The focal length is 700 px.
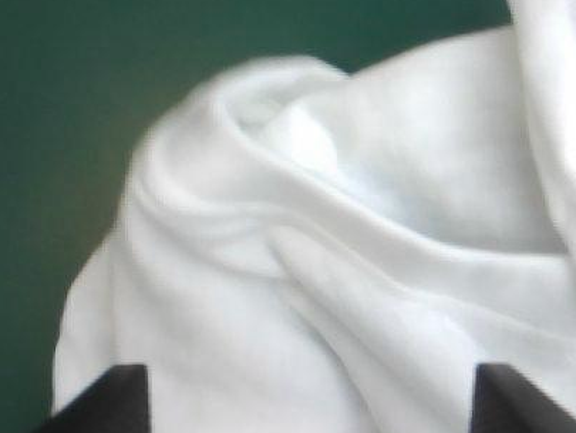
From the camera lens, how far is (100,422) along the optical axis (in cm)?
9.6

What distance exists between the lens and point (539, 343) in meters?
0.18

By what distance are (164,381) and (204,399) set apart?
1.3 centimetres

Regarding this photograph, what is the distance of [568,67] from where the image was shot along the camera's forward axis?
167 millimetres

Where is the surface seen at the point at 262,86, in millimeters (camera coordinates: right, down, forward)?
(-8, -39, 209)

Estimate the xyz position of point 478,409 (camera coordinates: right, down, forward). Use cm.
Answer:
(3.1, 3.1, 11.2)

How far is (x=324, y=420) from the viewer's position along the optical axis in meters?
0.20

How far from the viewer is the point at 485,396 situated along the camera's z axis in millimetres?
108

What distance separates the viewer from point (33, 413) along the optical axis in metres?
0.24

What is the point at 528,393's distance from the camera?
4.00 inches

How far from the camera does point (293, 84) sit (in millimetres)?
209

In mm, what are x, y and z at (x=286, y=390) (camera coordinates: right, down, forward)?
(0, 49, 198)

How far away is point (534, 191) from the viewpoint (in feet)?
0.60
